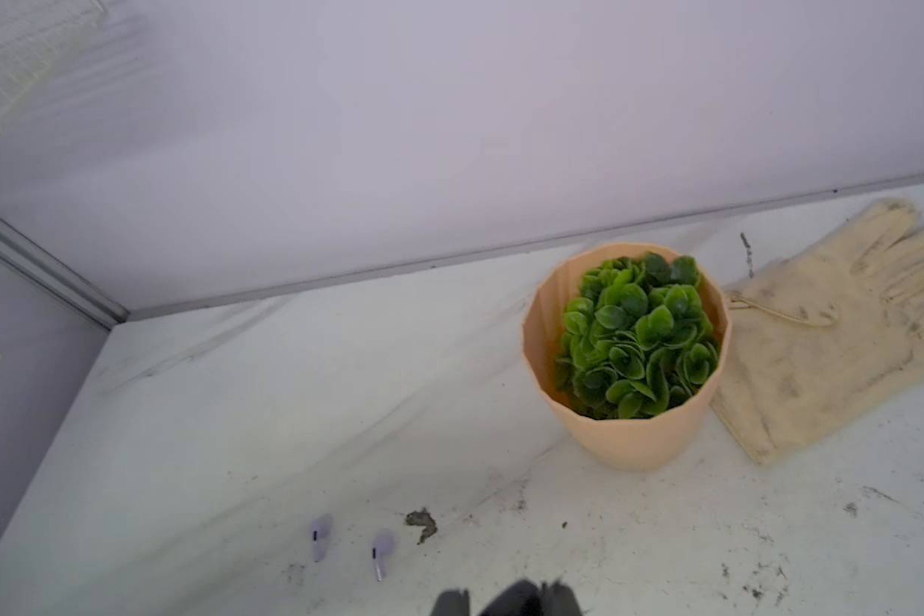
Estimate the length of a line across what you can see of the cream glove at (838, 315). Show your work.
True span ~ 13.2 cm
Opposite edges: (802, 253), (887, 397)
Span in the image = sqrt((887 - 802)**2 + (397 - 253)**2) = 167 px
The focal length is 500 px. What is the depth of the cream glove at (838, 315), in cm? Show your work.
Depth = focal length * true span / span in the image = 500 * 13.2 / 167 = 39.5 cm
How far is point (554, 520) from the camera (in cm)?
40.2
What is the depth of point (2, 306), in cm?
63.6
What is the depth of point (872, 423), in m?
0.37
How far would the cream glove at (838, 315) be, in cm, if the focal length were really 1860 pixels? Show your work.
Depth = focal length * true span / span in the image = 1860 * 13.2 / 167 = 147.0 cm
